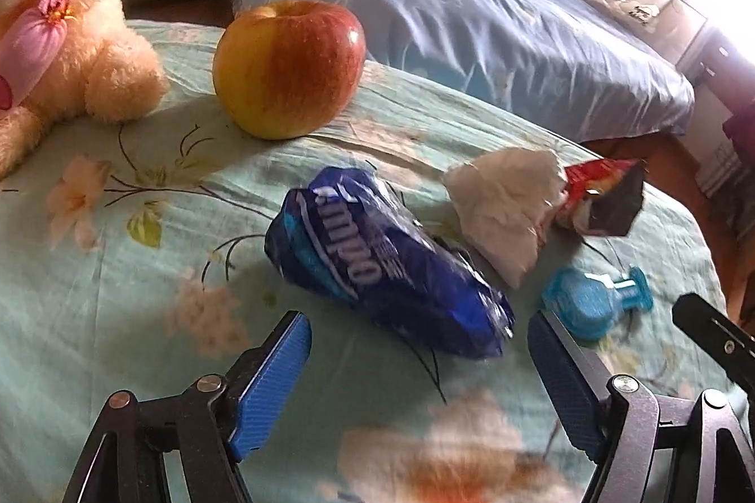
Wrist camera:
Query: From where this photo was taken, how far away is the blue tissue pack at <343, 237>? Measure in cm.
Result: 12.6
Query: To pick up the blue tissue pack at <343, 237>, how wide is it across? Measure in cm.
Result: 4.2
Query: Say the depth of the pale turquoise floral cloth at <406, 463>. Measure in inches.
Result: 4.5
